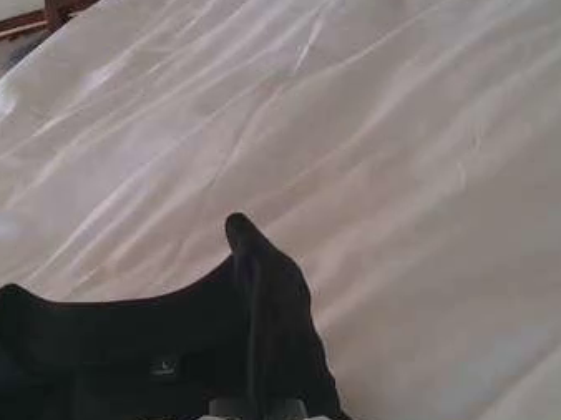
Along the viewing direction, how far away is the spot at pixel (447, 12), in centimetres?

62.2 cm

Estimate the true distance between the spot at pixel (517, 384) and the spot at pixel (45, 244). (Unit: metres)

0.365 m

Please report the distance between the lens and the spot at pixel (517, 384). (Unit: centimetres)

28.2 cm

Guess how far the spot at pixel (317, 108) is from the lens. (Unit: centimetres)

53.7 cm

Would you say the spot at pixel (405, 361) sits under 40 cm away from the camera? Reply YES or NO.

YES

